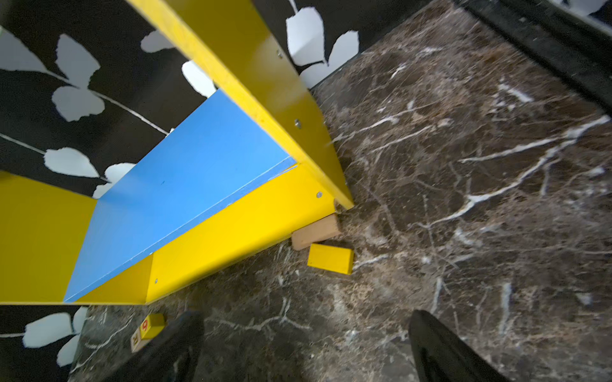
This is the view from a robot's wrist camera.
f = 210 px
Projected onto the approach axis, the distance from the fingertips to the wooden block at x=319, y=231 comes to 18.9 cm.
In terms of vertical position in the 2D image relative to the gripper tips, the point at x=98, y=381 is further down.
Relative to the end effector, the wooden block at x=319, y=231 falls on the right.
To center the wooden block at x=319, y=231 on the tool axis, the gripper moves 2.2 cm right and 9.0 cm down.
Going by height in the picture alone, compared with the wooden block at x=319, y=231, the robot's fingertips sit lower.
